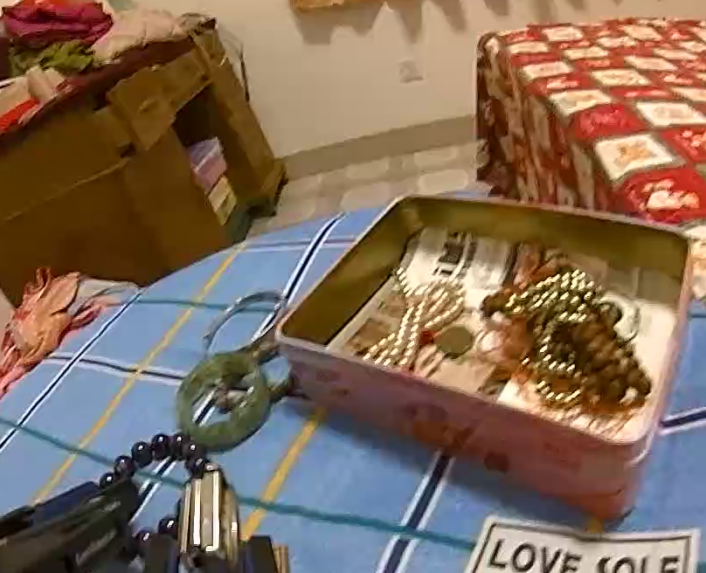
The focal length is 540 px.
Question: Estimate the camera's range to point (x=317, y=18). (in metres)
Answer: 1.959 metres

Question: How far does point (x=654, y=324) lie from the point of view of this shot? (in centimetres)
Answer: 26.2 centimetres

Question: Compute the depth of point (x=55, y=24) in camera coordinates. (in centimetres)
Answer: 127.4 centimetres

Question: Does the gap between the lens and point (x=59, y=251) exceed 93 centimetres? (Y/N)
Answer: Y

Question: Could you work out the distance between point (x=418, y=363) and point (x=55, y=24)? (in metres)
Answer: 1.544 metres

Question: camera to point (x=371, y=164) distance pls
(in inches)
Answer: 88.1 inches

